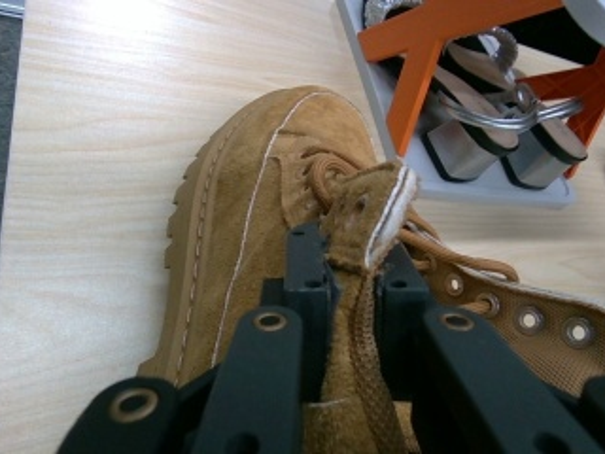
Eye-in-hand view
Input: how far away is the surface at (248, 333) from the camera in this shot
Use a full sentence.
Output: In this image, the depth of the surface at (248, 333) is roughly 68 millimetres.
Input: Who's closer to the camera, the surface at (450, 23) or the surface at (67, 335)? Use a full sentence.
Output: Comparing the surface at (450, 23) with the surface at (67, 335), the nearer to the camera is the surface at (67, 335).
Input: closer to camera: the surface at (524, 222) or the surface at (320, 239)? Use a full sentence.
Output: In the comparison between the surface at (524, 222) and the surface at (320, 239), the closer to the camera is the surface at (320, 239).
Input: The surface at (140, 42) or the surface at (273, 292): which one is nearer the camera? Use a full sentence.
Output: Of the surface at (140, 42) and the surface at (273, 292), the shallower in depth is the surface at (273, 292).
